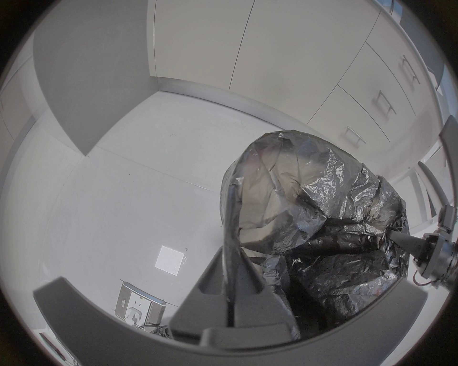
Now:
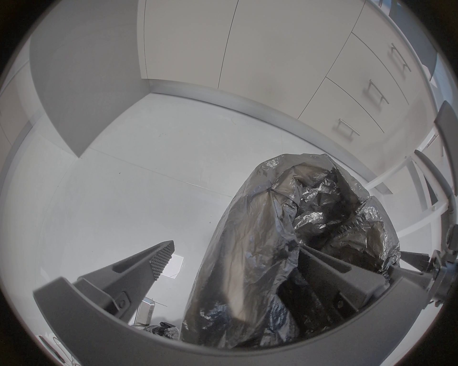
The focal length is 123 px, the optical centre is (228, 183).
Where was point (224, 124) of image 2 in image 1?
[233, 126]
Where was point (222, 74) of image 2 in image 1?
[234, 75]
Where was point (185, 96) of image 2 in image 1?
[194, 96]
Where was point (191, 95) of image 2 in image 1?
[201, 94]
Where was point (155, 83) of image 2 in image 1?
[163, 81]
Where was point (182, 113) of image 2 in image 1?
[191, 114]
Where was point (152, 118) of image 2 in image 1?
[161, 117]
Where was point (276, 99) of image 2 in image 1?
[287, 104]
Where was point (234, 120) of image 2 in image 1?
[244, 123]
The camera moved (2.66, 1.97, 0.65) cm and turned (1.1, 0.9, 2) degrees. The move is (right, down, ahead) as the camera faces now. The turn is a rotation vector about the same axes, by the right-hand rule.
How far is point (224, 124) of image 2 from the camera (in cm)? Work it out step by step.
Same point in image 1: (233, 126)
Lens distortion: small
Without the rotation = (233, 126) rotated by (-1.1, -0.9, -2) degrees = (229, 129)
Parallax in x = 229 - 224 = 5 px, too small to triangulate
Depth ≈ 50.9 cm
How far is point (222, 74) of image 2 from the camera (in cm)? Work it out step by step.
Same point in image 1: (234, 75)
Lens distortion: too large to triangulate
Depth ≈ 39.4 cm
